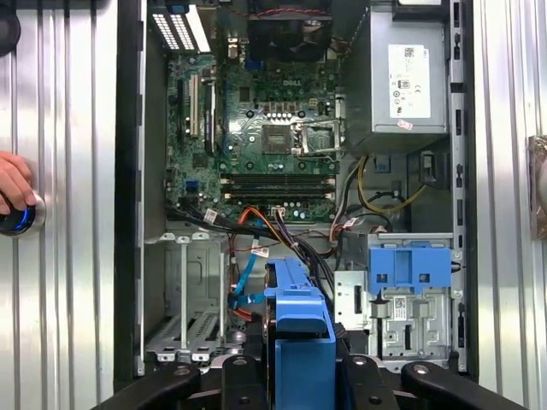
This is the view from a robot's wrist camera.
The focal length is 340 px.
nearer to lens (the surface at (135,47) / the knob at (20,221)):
The surface at (135,47)
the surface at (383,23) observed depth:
0.354 m
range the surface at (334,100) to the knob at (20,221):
0.475 m
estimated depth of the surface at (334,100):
0.491 m
